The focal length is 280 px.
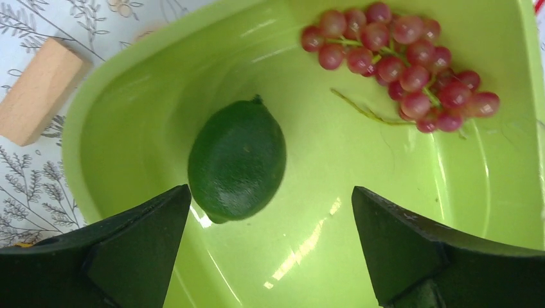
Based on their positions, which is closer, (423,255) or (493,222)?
(423,255)

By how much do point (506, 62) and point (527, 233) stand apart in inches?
5.37

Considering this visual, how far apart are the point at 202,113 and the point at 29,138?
11.9cm

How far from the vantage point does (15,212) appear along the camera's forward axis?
0.211m

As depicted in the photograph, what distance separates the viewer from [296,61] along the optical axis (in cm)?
21.5

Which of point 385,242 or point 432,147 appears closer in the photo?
point 385,242

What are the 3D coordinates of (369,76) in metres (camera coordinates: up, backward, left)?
(0.063, -0.217, -0.075)

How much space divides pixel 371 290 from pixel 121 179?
0.865 ft

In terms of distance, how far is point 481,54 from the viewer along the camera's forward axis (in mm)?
184

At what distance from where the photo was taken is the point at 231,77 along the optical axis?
0.687ft

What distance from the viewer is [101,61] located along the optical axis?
0.194m

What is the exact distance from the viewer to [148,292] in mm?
102

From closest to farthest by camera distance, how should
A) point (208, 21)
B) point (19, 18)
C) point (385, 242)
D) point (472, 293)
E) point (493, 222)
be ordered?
1. point (472, 293)
2. point (385, 242)
3. point (208, 21)
4. point (19, 18)
5. point (493, 222)

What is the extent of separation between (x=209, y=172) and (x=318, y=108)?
10.8 centimetres

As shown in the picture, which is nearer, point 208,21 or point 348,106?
point 208,21

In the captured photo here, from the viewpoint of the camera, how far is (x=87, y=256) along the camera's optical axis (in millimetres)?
68

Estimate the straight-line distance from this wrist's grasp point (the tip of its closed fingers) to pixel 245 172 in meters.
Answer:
0.029

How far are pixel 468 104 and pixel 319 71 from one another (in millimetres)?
108

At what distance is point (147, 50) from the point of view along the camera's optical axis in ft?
0.416

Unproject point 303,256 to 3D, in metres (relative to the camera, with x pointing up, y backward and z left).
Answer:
(-0.095, -0.264, -0.028)

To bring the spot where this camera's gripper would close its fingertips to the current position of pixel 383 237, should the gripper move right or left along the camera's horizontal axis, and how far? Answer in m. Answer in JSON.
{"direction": "right", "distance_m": 0.045}

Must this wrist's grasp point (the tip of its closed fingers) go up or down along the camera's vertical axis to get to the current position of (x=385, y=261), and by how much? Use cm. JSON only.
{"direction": "down", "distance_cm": 2.1}

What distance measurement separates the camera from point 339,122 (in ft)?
0.770

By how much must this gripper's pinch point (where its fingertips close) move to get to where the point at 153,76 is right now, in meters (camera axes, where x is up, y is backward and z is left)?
(0.063, -0.003, 0.065)

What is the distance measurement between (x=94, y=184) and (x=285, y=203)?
0.148 m

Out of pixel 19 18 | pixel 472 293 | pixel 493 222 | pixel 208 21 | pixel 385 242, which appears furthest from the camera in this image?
pixel 493 222

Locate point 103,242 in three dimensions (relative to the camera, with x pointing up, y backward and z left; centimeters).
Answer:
(-2.3, -7.5, 4.6)
